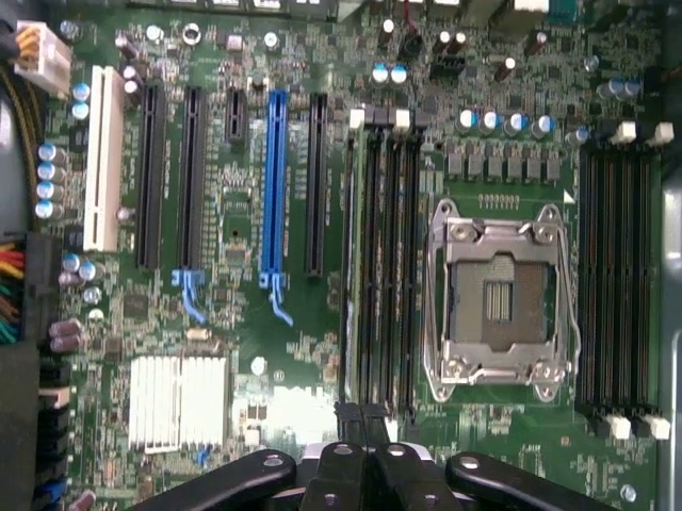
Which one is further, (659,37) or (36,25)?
(659,37)

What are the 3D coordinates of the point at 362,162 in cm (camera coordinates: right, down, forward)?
(1.1, -5.0, 21.3)

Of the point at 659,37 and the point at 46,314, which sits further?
the point at 659,37

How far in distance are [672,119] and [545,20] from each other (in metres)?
0.087

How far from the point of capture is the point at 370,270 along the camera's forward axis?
0.700 feet

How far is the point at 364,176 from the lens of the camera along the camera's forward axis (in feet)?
0.701

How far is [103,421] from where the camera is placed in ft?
0.673

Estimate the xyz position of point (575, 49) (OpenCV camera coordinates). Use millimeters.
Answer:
(128, -115, 225)

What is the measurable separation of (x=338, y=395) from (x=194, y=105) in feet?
0.528

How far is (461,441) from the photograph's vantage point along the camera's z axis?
21.6cm

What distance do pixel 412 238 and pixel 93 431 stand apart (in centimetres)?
18.6

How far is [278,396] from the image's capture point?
0.691 feet

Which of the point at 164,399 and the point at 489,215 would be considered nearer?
the point at 164,399

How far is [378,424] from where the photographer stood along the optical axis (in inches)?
4.91

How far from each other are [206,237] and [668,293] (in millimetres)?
244

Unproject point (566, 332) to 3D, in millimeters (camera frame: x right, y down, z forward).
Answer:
(118, 38, 217)

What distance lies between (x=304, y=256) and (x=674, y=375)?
0.202 metres

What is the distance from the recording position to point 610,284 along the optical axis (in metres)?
0.220

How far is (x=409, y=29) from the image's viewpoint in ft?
0.673

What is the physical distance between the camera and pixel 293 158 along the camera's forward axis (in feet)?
0.702

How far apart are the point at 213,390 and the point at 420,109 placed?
0.577 ft
